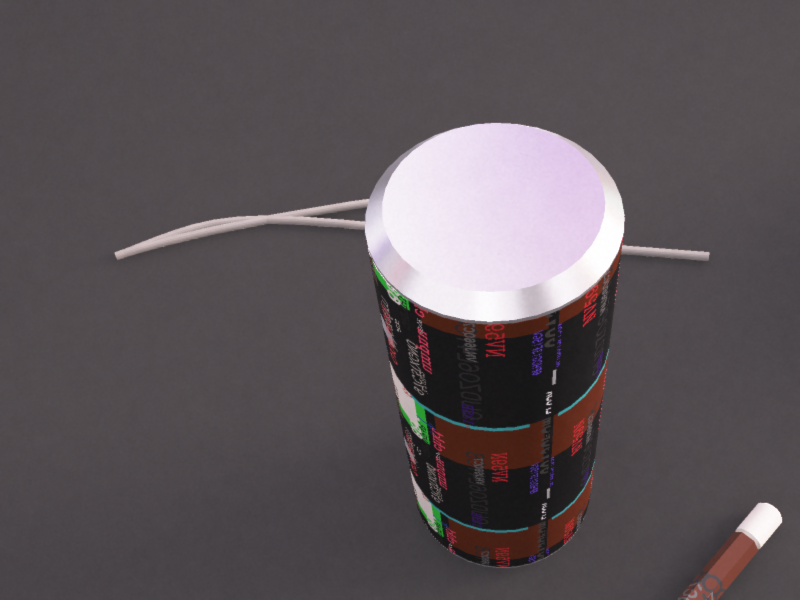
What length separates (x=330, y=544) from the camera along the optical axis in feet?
1.024

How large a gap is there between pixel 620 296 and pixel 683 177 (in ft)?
0.198

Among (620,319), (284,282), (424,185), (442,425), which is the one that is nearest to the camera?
(424,185)

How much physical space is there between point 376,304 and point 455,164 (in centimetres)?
15.1

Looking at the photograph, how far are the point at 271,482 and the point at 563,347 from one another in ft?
0.478

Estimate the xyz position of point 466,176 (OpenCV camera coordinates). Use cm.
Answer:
(1.4, -2.6, 21.4)

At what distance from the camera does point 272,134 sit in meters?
0.417

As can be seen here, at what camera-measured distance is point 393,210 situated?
21.0cm

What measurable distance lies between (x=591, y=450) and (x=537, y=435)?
39 millimetres

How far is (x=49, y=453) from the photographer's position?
340 mm

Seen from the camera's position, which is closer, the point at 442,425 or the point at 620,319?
the point at 442,425

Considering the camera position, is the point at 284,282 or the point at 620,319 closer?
the point at 620,319

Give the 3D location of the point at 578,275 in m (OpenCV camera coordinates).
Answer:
(0.034, -0.005, 0.198)

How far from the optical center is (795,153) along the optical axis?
0.385 metres

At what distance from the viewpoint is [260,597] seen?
0.304 metres

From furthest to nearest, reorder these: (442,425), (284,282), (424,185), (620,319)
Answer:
(284,282) → (620,319) → (442,425) → (424,185)

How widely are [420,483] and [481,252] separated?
100mm

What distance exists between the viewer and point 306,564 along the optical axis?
1.014 feet

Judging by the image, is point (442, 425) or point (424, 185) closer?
point (424, 185)

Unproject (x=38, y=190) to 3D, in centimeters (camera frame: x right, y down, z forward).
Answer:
(-14.4, -4.4, 41.1)

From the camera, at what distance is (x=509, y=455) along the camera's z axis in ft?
0.792

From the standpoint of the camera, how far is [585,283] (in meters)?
0.199
